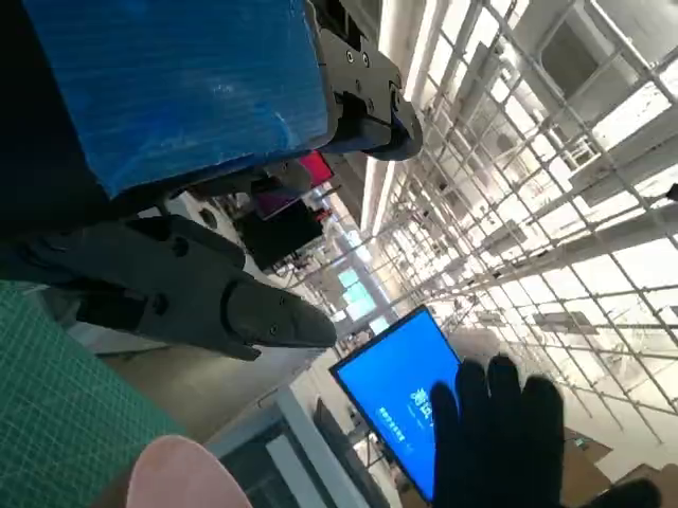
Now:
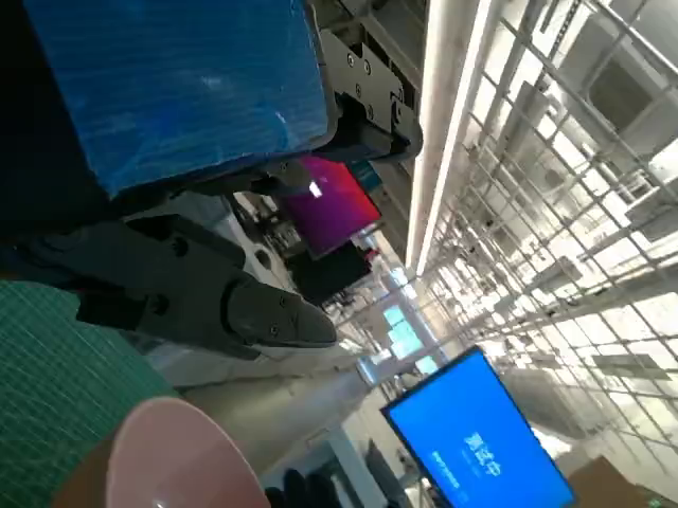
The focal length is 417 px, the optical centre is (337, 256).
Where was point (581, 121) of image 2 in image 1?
[532, 85]
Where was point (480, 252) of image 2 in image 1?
[433, 215]
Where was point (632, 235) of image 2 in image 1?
[574, 200]
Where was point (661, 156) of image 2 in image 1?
[604, 123]
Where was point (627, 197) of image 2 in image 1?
[571, 163]
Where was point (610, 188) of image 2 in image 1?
[556, 154]
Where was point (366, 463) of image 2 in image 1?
[314, 420]
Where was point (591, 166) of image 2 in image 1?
[540, 132]
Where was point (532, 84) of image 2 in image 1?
[487, 45]
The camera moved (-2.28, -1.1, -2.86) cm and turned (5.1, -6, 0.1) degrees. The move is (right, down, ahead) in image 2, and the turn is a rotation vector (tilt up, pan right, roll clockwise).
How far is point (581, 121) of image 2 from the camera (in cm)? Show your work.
Match in image 1: (532, 85)
Lens distortion: small
Without the rotation = (532, 85) rotated by (-5.1, 6, -0.1) degrees = (580, 118)
Disparity in y = 118 − 121 = -3 px, too small to triangulate
Depth ≈ 318.2 cm
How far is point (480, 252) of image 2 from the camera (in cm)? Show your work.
Match in image 1: (433, 215)
Lens distortion: small
Without the rotation = (433, 215) rotated by (-5.1, 6, -0.1) degrees = (480, 251)
Disparity in y = 251 − 252 = -1 px, too small to triangulate
Depth ≈ 581.4 cm
